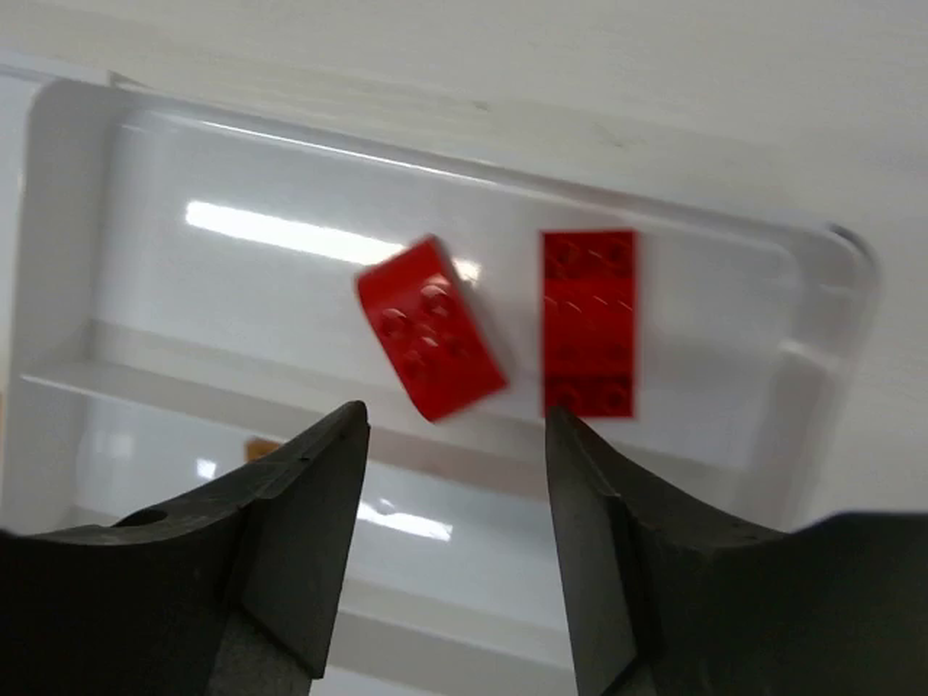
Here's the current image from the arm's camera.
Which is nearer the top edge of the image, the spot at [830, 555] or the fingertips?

the fingertips

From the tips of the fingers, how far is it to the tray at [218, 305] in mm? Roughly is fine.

118

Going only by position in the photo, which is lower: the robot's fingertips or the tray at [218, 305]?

the robot's fingertips

